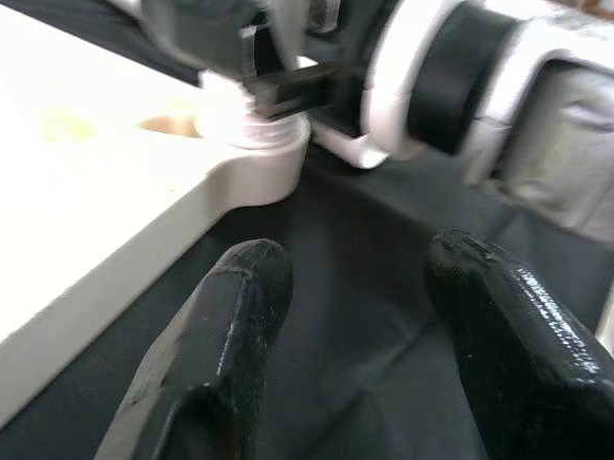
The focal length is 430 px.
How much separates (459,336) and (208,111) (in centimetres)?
16.6

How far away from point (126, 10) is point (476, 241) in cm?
36.1

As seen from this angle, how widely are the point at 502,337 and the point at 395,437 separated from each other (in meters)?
0.119

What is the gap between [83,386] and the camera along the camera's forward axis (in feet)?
0.495

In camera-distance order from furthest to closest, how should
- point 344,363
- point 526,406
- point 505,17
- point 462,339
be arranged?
point 344,363 → point 505,17 → point 462,339 → point 526,406

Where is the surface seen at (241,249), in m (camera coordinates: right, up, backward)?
(-0.014, -0.004, -0.093)

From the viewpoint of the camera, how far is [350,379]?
17.7 cm

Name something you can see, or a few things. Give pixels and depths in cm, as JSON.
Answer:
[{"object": "socket", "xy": [248, 149], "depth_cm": 20.3}]

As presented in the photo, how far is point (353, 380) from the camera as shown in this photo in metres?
0.177

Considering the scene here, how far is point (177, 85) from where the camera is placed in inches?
9.14

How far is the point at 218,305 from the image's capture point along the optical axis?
0.067m

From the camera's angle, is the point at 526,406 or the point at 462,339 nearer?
the point at 526,406

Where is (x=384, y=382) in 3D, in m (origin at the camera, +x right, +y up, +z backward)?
(0.033, -0.064, -0.179)

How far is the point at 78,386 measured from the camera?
0.151 m

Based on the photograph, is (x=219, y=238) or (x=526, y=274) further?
(x=219, y=238)

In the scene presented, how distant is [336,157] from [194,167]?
115mm

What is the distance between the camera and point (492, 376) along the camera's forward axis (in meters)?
0.069

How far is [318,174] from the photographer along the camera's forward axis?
26.5 cm
